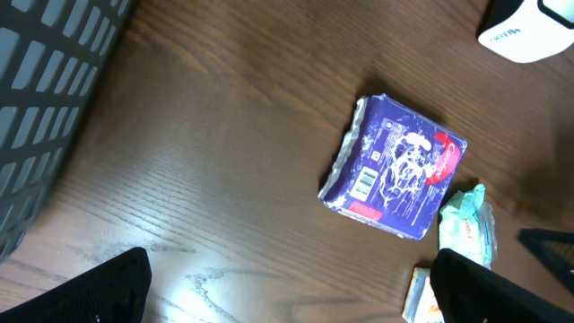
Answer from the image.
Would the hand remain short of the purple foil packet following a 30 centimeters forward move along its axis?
Nope
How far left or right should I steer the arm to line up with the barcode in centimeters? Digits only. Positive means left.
-8
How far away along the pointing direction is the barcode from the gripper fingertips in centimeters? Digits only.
19
